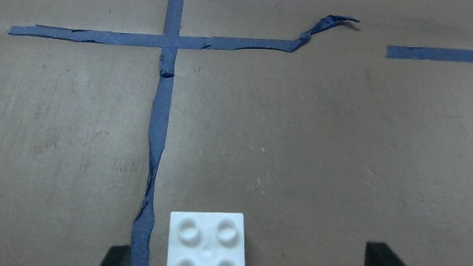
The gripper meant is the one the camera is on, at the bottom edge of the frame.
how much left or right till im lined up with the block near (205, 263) left by 1.7 centimeters
